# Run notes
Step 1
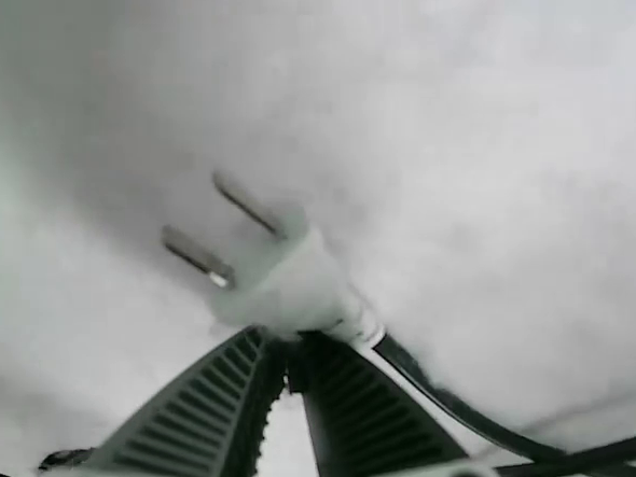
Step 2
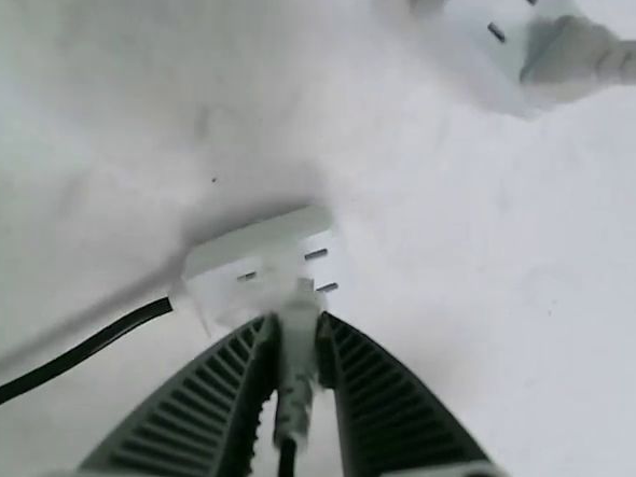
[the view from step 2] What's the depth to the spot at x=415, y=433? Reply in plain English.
Along the camera's viewing axis, the spot at x=415, y=433 is 9.0 cm out.
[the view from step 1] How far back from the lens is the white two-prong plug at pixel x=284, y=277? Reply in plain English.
The image puts the white two-prong plug at pixel x=284, y=277 at a depth of 11.0 cm.
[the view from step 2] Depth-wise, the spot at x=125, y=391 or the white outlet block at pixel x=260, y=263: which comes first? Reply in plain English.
Between the spot at x=125, y=391 and the white outlet block at pixel x=260, y=263, the one more in the foreground is the white outlet block at pixel x=260, y=263.
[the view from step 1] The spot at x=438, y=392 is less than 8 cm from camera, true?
no
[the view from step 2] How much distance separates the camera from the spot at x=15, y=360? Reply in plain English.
The camera is separated from the spot at x=15, y=360 by 20.0 cm.
